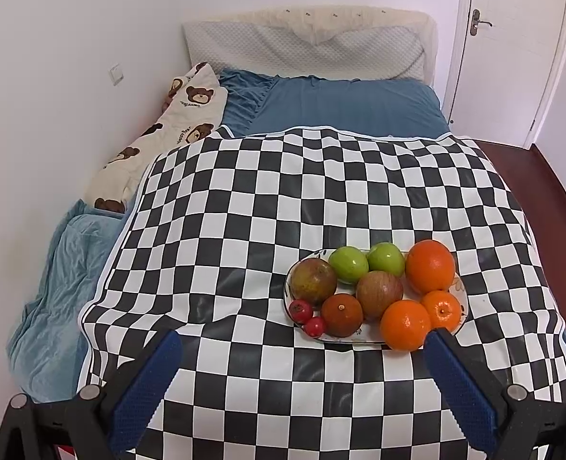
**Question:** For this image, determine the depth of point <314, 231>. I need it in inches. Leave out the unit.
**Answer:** 18.4

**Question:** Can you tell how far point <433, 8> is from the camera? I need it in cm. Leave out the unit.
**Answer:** 123.0

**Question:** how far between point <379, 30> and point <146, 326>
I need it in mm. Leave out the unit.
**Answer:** 1802

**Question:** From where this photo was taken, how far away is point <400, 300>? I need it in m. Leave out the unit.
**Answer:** 0.328

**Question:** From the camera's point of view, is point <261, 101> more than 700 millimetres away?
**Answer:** yes

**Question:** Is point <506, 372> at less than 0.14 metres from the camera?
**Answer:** no

